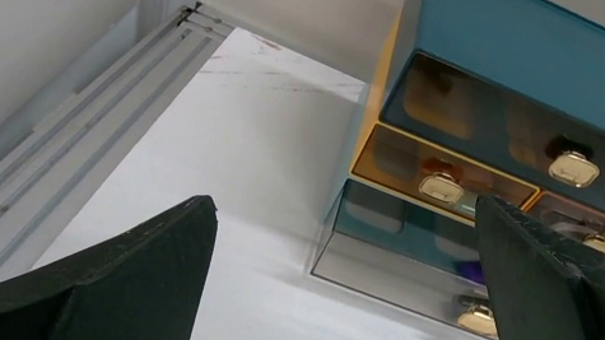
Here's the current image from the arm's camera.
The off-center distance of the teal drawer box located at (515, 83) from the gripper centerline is 12.8 centimetres right.
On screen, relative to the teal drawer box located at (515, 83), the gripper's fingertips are lower.
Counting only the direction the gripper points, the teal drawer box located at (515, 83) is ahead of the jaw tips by 20.8 centimetres.
